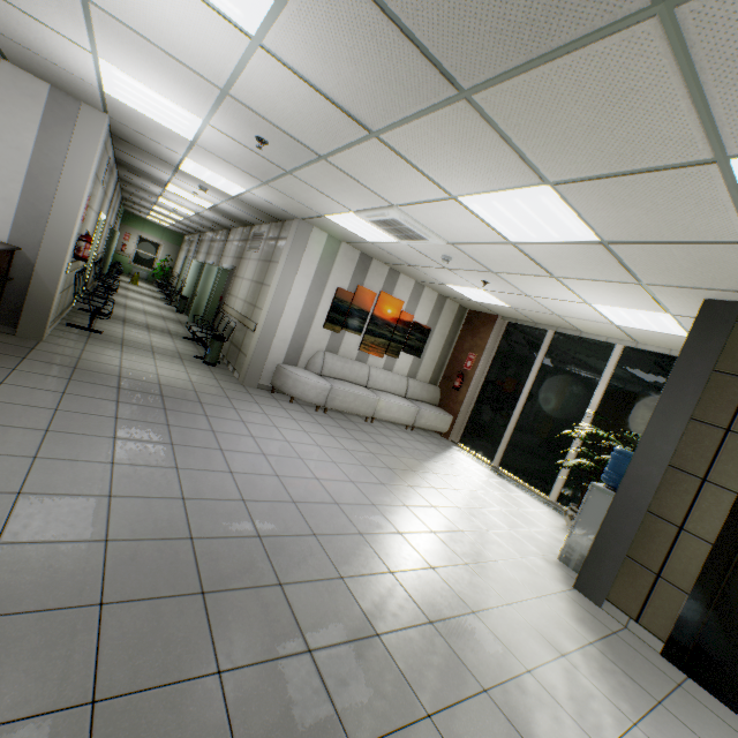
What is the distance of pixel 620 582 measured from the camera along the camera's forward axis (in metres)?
3.70

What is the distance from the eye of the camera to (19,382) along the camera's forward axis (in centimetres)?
388

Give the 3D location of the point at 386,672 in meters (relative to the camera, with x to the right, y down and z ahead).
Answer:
(0.10, 1.74, 2.12)

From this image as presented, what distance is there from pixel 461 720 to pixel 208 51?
4619mm

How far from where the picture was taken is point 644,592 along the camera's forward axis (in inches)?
139

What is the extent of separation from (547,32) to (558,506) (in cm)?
714

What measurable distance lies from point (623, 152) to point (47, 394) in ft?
17.5

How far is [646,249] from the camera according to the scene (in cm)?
318

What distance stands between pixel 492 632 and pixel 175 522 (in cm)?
250

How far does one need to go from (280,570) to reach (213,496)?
967 mm

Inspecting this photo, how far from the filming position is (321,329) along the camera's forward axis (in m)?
7.64

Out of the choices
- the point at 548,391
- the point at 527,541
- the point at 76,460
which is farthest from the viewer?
the point at 548,391

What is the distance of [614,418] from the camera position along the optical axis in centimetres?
664

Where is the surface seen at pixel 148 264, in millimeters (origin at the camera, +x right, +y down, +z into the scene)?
(-12520, -5917, 20922)

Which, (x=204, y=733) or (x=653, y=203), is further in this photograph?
(x=653, y=203)

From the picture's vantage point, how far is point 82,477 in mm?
2781

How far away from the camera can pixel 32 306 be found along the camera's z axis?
5180 millimetres

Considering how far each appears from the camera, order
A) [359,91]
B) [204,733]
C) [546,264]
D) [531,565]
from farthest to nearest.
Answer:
[546,264] > [531,565] > [359,91] > [204,733]

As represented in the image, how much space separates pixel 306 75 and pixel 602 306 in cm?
469

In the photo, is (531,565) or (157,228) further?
(157,228)

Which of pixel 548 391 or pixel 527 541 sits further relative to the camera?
pixel 548 391

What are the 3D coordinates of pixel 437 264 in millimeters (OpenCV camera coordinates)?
(1176, -1789, 6324)

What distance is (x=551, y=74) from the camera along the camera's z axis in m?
1.83
